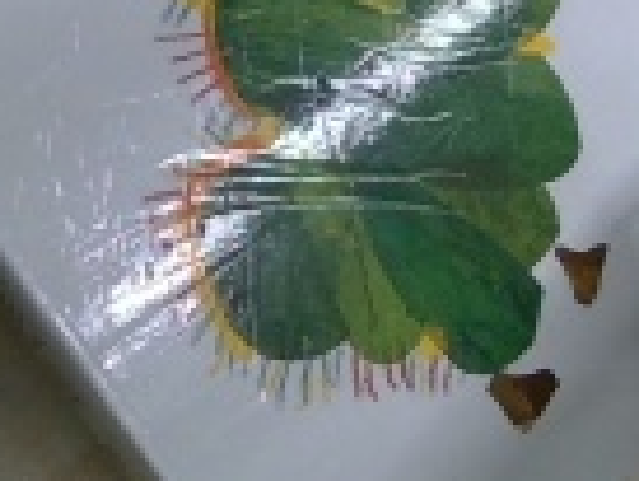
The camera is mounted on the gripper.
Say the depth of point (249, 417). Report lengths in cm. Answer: 8.6 centimeters
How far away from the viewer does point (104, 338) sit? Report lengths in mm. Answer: 82 millimeters
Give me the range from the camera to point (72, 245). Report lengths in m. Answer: 0.081 meters
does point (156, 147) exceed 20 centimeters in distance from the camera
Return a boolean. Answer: False
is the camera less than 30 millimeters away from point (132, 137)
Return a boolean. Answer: False
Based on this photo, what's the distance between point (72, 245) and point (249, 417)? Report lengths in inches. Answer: 0.8 inches
